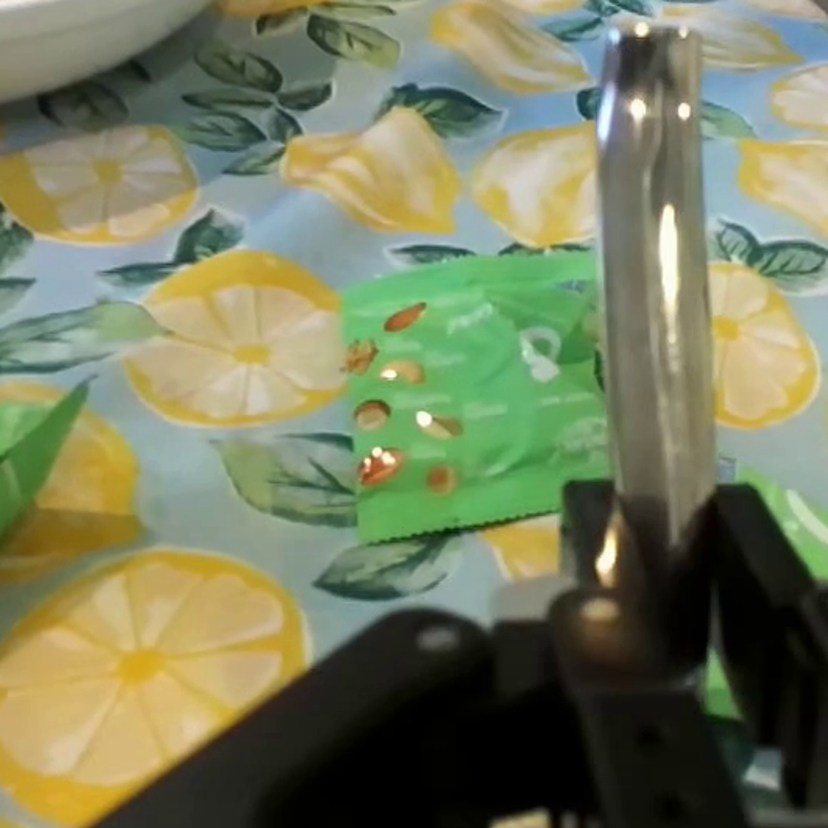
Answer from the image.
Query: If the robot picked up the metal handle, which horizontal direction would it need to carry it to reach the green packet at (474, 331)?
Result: Left
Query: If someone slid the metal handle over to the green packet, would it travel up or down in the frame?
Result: Down
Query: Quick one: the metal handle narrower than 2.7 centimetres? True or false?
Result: True
